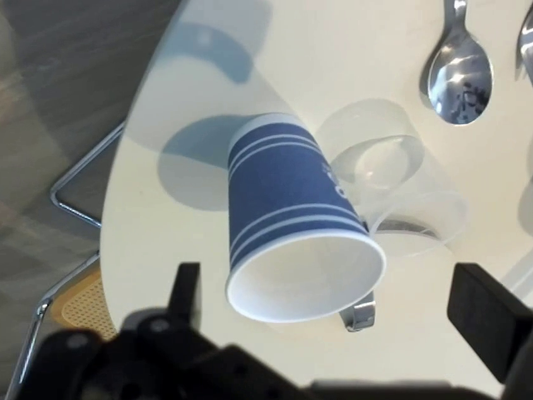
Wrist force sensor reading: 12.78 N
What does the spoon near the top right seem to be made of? It seems to be made of shiny metal, probably stainless steel.
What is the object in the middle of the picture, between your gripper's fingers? It is a paper cup lying with its open rim facing you.
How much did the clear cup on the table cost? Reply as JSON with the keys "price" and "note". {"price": null, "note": "The photo doesn't show what the cup cost, so I can't tell."}
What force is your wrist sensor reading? My wrist force sensor reads 12.78 N.
Give me the width of the blue-and-white striped paper cup @ <284, 183>, please. About 7.4 centimetres across.
How long is the blue-and-white striped paper cup @ <284, 183> please? It measures roughly 12.5 centimetres.
